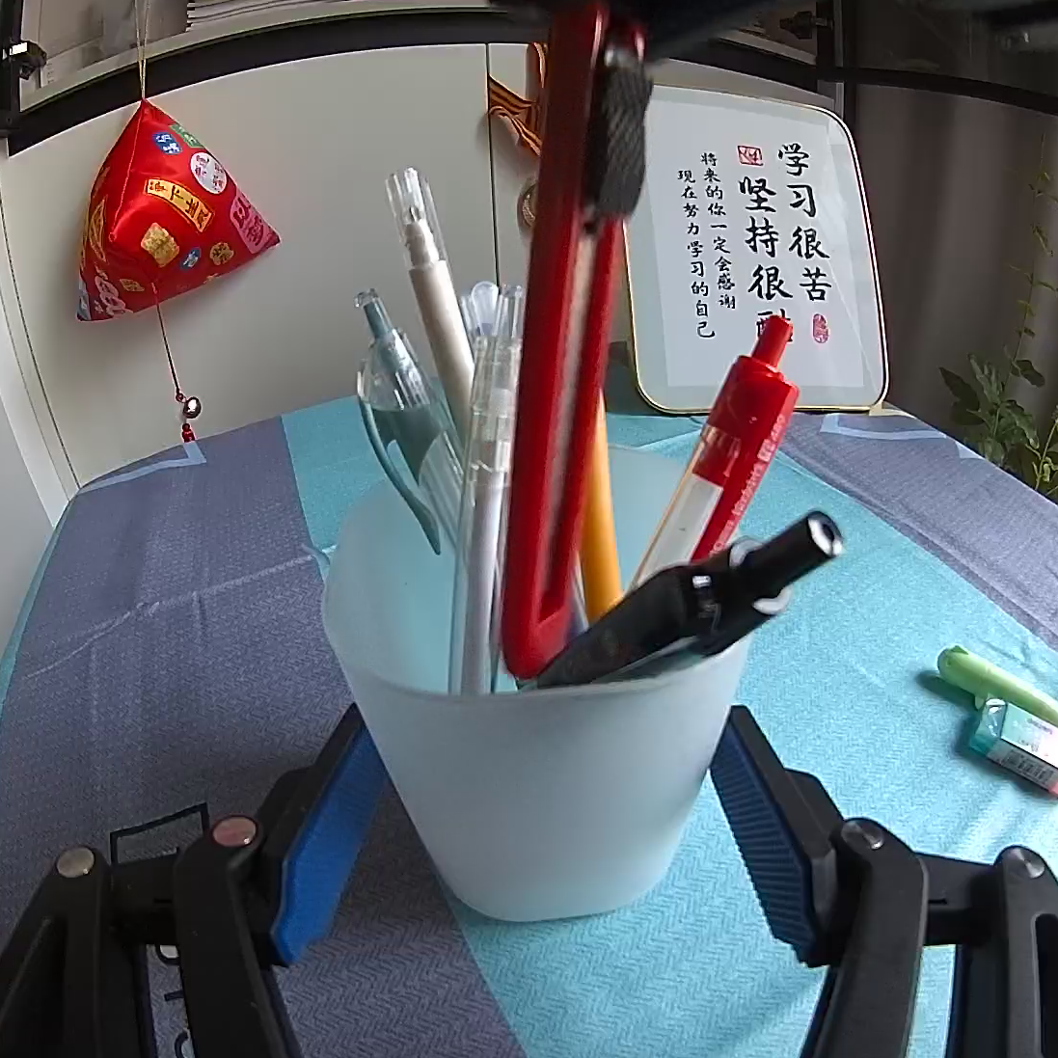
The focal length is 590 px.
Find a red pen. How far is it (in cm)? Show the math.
Location: (737, 454)
Endpoints: (696, 446), (762, 477)
Size in the image = sqrt((762 - 696)^2 + (477 - 446)^2) = 73 px
Actual size: about 1.2 cm
Depth = focal length * actual size / size in the image = 590 * 1.2 / 73 = 9.7 cm
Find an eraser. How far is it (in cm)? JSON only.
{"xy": [1031, 754], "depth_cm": 14.0}
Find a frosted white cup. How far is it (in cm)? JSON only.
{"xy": [554, 782], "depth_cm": 8.4}
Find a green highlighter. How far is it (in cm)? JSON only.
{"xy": [1007, 691], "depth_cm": 16.2}
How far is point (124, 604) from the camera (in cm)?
22.0
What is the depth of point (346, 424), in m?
0.36
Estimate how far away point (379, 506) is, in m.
0.11
